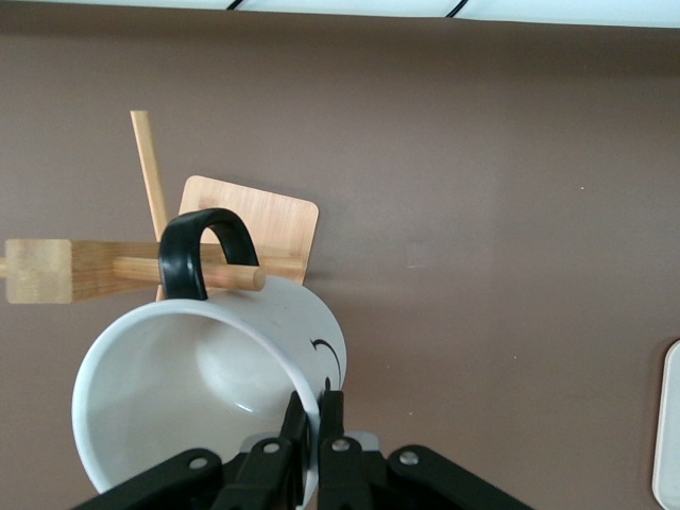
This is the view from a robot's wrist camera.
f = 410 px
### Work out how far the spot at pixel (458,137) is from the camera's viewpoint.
approximately 49.5 cm

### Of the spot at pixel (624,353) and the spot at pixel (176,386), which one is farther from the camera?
the spot at pixel (624,353)

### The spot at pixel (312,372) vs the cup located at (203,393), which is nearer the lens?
the spot at pixel (312,372)

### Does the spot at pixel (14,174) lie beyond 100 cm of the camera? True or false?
false

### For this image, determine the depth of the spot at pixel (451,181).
approximately 49.6 cm

